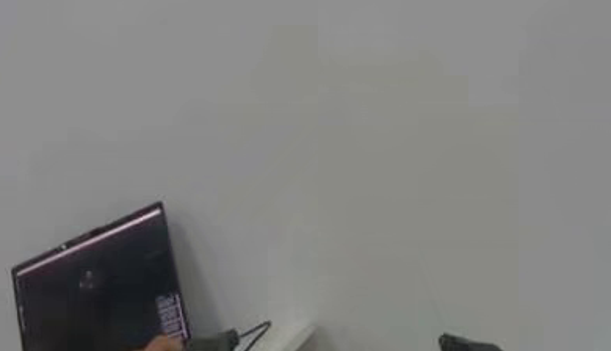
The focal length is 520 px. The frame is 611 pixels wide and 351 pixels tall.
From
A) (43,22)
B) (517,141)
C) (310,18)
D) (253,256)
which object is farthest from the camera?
(43,22)

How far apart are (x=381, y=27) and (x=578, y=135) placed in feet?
0.95

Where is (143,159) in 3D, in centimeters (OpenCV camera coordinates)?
(-26.8, -2.6, 86.5)

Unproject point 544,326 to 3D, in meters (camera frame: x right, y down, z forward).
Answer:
(0.317, 0.200, 0.659)

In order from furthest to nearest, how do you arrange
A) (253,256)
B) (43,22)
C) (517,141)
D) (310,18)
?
(43,22) → (253,256) → (310,18) → (517,141)

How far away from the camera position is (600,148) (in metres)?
0.62

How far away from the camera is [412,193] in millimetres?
710

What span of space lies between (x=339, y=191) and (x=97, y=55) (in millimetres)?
469

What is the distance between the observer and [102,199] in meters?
0.91

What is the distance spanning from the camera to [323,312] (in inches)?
30.39

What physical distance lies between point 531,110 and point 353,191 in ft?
0.85

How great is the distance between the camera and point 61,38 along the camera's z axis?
0.90m

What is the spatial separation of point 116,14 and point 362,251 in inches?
21.46

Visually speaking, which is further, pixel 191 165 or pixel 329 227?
pixel 191 165

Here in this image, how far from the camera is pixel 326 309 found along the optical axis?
0.77 meters

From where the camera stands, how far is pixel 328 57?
0.74m

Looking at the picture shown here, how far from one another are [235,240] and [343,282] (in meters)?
0.19

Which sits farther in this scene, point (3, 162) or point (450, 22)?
point (3, 162)

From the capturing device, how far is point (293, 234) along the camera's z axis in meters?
0.78

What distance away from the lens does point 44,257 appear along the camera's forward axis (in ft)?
3.11

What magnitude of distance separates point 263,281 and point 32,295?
46.8 cm

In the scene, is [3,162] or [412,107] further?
[3,162]

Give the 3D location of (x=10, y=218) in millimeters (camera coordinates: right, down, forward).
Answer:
(-562, 83, 989)
